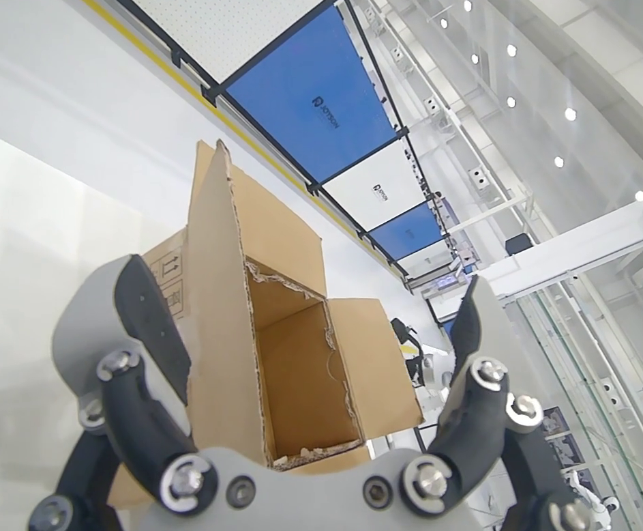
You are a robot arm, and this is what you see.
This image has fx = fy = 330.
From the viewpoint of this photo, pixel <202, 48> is 201 centimetres away.
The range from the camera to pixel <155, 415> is 7 centimetres.
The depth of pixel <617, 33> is 421 centimetres.
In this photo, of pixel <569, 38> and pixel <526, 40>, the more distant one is pixel <526, 40>.
